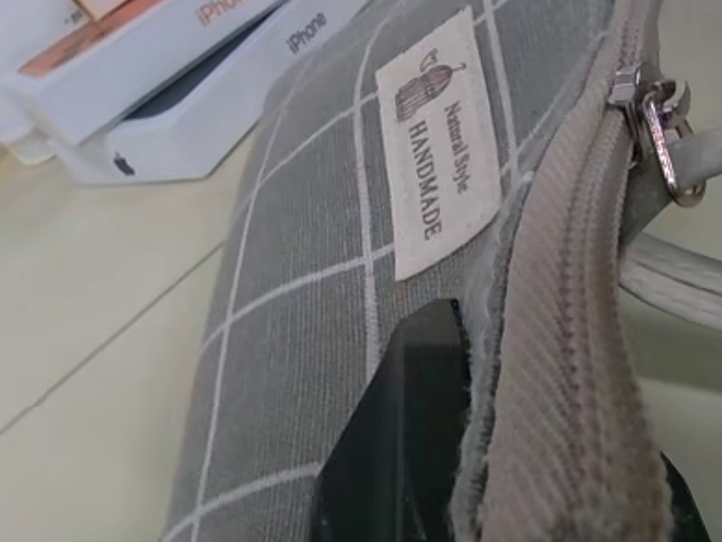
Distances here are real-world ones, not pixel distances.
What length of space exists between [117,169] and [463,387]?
11.33 inches

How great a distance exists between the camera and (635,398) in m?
0.059

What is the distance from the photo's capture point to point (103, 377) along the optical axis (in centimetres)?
22.0

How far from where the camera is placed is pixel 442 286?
111 millimetres

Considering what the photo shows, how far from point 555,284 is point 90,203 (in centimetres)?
31.0

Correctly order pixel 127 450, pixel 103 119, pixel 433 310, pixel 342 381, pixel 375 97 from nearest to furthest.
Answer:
pixel 433 310 < pixel 342 381 < pixel 375 97 < pixel 127 450 < pixel 103 119

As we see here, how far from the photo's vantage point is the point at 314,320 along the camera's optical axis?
0.426ft

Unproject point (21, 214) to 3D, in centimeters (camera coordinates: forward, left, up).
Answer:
(37.5, 17.0, 2.8)

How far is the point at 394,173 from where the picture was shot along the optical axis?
136 millimetres

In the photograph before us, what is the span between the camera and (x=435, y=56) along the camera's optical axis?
5.76 inches

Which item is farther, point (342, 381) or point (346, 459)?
point (342, 381)

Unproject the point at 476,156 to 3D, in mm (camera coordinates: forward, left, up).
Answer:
(120, -19, 19)

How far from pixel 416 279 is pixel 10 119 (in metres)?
0.349

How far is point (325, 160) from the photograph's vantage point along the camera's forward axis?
0.158m

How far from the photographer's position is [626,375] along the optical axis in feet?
0.196

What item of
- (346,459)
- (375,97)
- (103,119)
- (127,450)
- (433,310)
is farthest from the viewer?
(103,119)

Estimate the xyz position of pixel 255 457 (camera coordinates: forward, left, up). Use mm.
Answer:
(119, 17, -30)

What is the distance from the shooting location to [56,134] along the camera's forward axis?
312mm

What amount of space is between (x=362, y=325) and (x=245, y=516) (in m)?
0.034

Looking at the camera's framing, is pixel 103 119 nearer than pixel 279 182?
No

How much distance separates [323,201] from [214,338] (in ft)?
0.126

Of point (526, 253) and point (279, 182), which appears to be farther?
point (279, 182)
